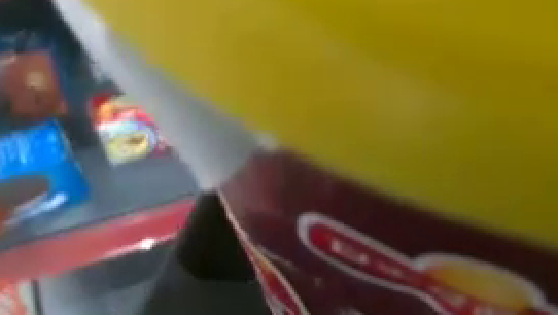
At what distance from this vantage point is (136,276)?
1129mm

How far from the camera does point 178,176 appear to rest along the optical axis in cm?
80.4

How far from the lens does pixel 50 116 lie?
0.800m

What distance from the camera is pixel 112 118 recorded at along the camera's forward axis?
2.490 feet
